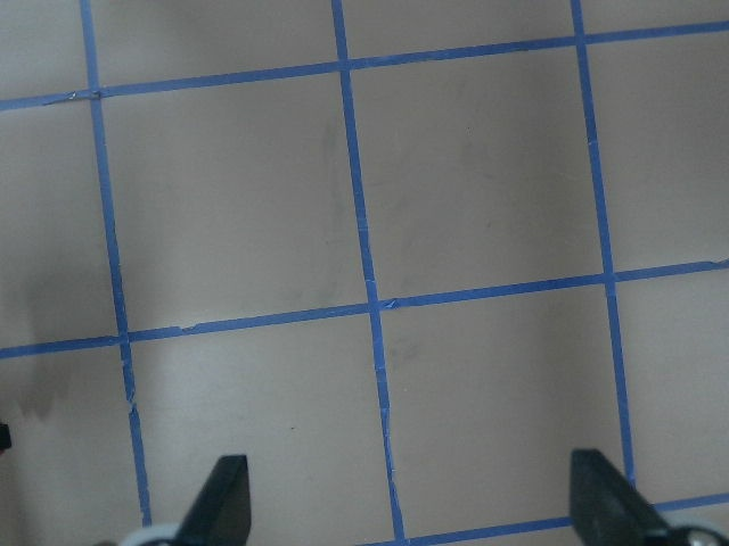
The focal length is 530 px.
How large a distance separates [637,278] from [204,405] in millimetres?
443

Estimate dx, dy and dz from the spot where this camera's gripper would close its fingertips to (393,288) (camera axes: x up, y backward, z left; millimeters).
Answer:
(44, -356, -15)

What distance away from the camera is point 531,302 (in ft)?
1.711

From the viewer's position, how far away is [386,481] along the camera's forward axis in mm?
519

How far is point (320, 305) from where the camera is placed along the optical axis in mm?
515

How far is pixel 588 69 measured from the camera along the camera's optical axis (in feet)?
1.706

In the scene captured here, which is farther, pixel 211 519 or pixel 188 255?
pixel 188 255

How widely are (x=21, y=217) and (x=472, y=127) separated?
0.443 m

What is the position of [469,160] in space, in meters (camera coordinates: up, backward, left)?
(0.111, -0.518, -0.101)

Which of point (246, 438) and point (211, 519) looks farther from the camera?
point (246, 438)

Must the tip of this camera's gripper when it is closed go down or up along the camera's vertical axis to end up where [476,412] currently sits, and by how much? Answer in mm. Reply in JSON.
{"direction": "down", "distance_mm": 78}

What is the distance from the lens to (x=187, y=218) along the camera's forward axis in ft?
1.671

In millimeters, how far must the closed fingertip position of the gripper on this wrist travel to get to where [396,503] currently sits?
397

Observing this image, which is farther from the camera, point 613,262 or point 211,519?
point 613,262

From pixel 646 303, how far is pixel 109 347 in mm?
527

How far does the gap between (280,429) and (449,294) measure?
8.30 inches

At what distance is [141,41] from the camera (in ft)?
1.661

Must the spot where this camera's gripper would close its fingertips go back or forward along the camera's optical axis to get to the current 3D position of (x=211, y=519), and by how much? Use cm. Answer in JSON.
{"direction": "back", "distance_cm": 4.7}

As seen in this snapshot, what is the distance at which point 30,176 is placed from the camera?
19.84 inches

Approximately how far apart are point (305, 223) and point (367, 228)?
60 millimetres

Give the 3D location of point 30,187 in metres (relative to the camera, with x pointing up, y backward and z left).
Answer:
(0.084, -0.504, 0.321)

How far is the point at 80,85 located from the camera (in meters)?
0.505

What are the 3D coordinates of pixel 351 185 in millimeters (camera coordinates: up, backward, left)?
(86, -514, 14)

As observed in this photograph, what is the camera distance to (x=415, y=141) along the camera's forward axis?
51.6 centimetres

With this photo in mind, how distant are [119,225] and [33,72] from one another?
0.168 meters
